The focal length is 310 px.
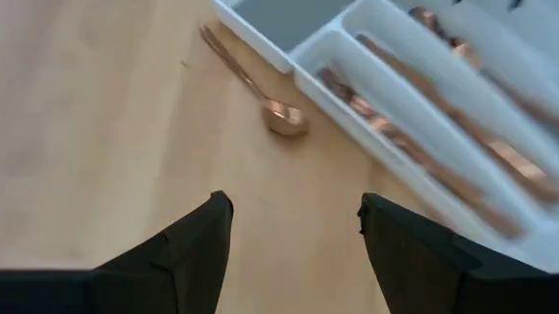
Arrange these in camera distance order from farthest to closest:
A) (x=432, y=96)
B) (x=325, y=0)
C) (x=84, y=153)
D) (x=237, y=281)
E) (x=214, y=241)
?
(x=325, y=0) > (x=432, y=96) > (x=84, y=153) > (x=237, y=281) > (x=214, y=241)

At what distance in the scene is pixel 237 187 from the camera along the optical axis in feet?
0.888

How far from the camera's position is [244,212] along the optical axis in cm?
26.4

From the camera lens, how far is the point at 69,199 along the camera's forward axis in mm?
257

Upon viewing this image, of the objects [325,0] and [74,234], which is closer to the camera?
[74,234]

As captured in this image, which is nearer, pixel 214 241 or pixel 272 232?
pixel 214 241

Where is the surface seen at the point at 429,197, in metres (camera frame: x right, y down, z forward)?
(0.125, 0.034, 0.262)

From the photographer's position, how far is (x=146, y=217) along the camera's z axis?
0.257 m

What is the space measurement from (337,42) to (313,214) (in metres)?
0.155

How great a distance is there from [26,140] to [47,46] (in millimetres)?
102

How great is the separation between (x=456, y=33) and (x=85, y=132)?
0.376 meters

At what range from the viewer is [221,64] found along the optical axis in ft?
1.023

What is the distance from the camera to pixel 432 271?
0.230 feet

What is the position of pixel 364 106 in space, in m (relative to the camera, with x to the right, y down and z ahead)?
(0.078, -0.047, 0.292)

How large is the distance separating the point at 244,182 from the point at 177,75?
12.7cm

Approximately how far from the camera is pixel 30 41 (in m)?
0.306

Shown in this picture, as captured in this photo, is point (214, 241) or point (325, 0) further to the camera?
point (325, 0)

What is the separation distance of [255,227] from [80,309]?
0.752 ft

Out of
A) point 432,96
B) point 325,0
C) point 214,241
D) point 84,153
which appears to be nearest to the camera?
point 214,241

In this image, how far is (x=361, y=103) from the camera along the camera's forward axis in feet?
0.960

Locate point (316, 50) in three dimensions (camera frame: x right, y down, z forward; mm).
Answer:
(33, -96, 283)

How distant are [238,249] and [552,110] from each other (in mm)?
326

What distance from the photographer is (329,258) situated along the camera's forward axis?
0.256 m
